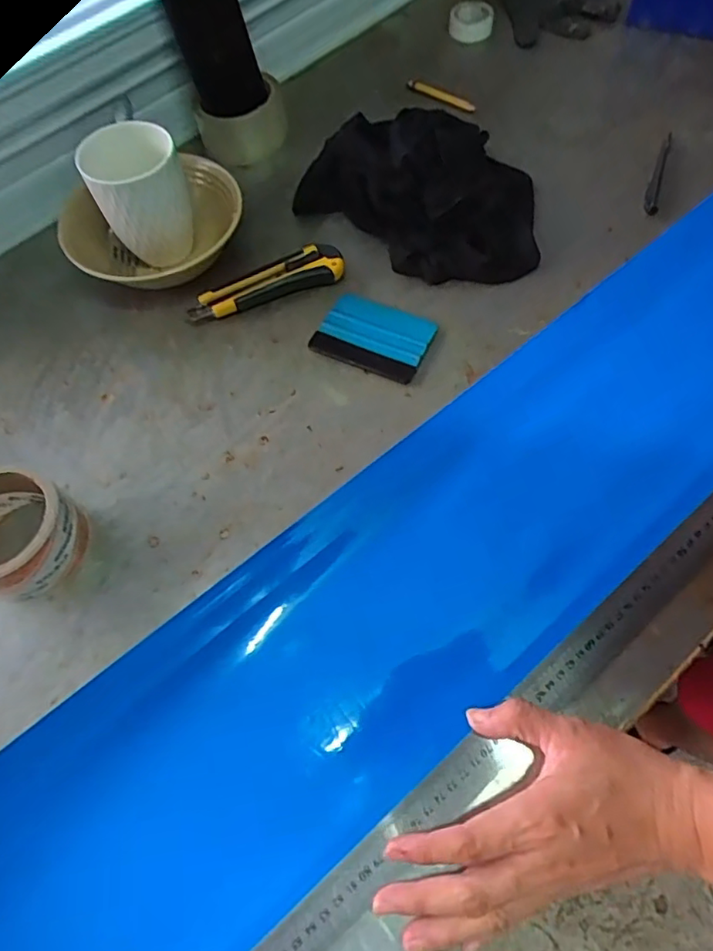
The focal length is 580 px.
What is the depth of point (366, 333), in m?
0.509
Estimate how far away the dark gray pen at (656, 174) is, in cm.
59.1
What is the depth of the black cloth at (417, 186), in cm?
56.9
